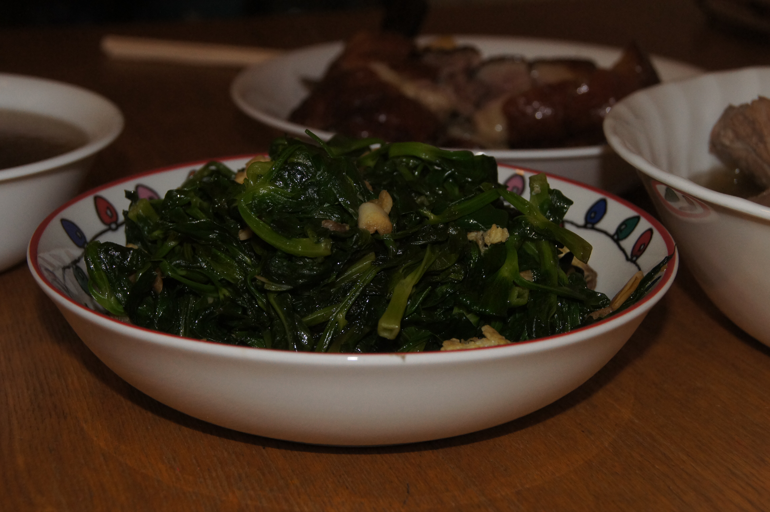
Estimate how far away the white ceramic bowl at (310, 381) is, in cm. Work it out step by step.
Opposite edges: (28, 255), (672, 283)
True size ≈ 20.0 cm
Apparent size = sqrt((672 - 28)^2 + (283 - 255)^2) = 645 px
Focal length ≈ 1430 px
Distance = focal length * true size / apparent size = 1430 * 20.0 / 645 = 44.3 cm
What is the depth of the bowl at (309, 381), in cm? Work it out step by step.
Opposite edges: (28, 255), (672, 283)
True size ≈ 20.0 cm
Apparent size = sqrt((672 - 28)^2 + (283 - 255)^2) = 645 px
Distance = focal length * true size / apparent size = 1430 * 20.0 / 645 = 44.3 cm
